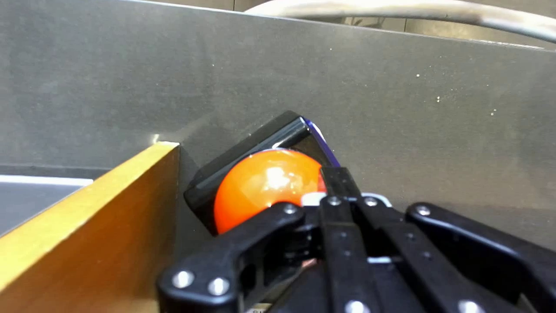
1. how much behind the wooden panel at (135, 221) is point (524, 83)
12.8 cm
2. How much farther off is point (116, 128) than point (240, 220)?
10.2 cm
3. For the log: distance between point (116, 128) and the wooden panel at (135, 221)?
14.2 cm
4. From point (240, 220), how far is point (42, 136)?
22.3 cm
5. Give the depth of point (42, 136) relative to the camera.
29.0 cm
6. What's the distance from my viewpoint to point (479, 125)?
31.8 cm
